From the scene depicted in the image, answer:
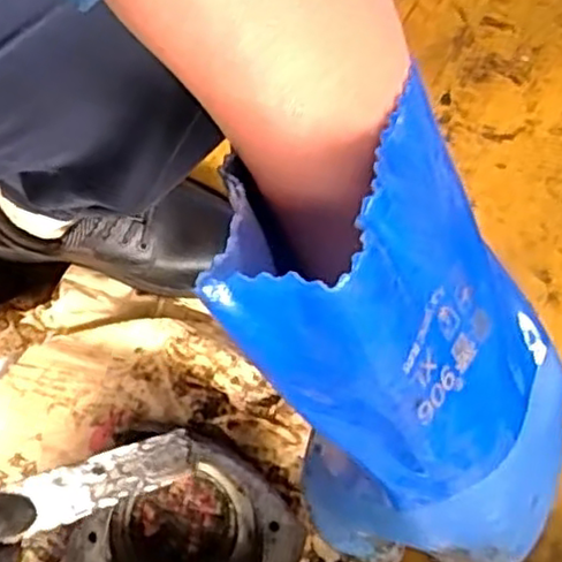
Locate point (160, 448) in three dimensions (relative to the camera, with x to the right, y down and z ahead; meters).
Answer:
(-0.092, 0.121, 0.574)

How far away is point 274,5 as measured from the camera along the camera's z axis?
190mm

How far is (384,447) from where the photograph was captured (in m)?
0.231

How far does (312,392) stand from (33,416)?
476mm

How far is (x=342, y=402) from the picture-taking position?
0.213 metres

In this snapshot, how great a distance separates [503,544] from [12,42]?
9.36 inches

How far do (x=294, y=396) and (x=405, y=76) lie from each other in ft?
0.313

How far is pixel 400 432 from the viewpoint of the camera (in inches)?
8.79

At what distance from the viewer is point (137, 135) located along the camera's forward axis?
0.896ft

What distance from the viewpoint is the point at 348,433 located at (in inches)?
8.99

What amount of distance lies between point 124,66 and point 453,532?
0.611 ft

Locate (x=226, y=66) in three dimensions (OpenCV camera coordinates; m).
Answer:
(-0.015, -0.058, 0.197)

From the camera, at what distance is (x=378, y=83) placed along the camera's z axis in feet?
0.687

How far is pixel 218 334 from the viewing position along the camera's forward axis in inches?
25.86

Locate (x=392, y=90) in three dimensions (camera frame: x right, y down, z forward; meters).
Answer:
(0.031, -0.054, 0.212)

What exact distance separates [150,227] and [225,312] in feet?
1.386

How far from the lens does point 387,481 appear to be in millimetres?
246
